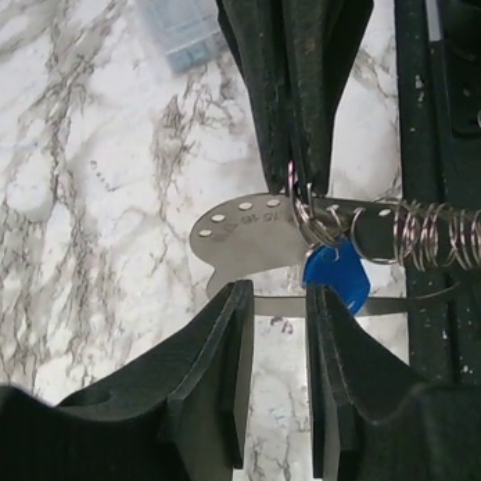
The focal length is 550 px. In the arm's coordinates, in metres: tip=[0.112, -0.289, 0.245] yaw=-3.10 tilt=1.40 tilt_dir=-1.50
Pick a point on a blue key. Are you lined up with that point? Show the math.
Blue key: pixel (331, 266)
Spot straight below the gripper: (363, 436)
Error right in the image ≈ 0.013 m, ignoring height (the point only appears left of the landing spot because of the viewpoint)
Error up in the image ≈ 0.017 m
Image right, in the arm's axes = (cos(yaw), sin(yaw)) = (cos(-3.10), sin(-3.10)) = (-0.999, -0.042)
Image up, in the arm's axes = (-sin(yaw), cos(yaw)) = (0.042, -0.999)
Move = error right × image right + error up × image up = 0.013 × (-0.999, -0.042) + 0.017 × (0.042, -0.999) = (-0.012, -0.018) m
New position = tip + move = (0.112, -0.289) + (-0.012, -0.018) = (0.100, -0.307) m
Distance to move = √((-0.012)² + (-0.018)²) = 0.022 m
Lined up (within 0.02 m)? 0.022 ≥ 0.02, so no
